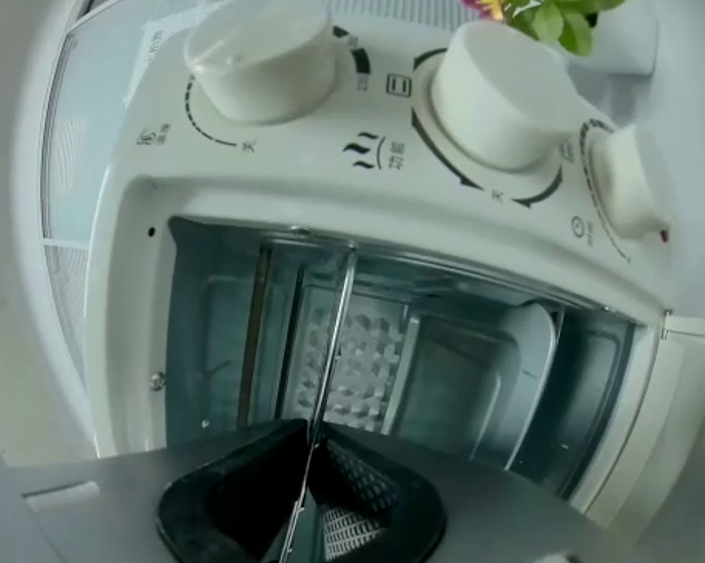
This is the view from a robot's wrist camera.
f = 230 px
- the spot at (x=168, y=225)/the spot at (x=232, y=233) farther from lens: the spot at (x=232, y=233)
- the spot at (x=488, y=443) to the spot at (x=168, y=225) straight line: 0.179 meters
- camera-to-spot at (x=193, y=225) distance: 0.067 meters
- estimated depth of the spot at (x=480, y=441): 0.115 meters
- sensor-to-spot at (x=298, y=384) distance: 0.282 meters
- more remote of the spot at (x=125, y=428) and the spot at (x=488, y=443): the spot at (x=488, y=443)
